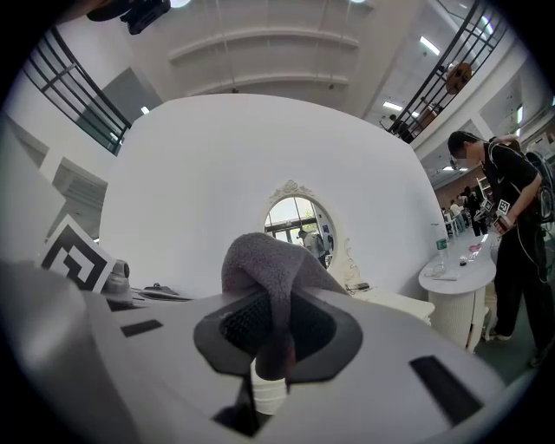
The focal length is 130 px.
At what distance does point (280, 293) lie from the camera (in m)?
0.087

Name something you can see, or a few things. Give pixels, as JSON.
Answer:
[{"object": "mirror", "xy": [299, 222]}]

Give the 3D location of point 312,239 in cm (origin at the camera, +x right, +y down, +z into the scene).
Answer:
(20.8, 12.4, 81.4)

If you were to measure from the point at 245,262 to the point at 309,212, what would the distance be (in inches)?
31.54

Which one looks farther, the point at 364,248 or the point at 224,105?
the point at 224,105

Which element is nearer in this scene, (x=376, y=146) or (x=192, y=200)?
(x=192, y=200)

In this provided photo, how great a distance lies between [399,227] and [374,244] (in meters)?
0.313

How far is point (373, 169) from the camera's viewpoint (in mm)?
936

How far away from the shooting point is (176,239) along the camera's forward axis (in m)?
0.724

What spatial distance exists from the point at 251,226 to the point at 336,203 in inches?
22.57

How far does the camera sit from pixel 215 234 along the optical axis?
751 millimetres

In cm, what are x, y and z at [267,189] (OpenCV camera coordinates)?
(-8.1, -20.2, 84.1)

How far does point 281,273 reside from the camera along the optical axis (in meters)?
0.087

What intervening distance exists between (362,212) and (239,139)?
1105 mm

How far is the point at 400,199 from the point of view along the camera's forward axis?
2.877 feet

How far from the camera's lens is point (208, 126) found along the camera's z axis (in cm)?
100.4

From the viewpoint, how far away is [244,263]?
9.4 centimetres
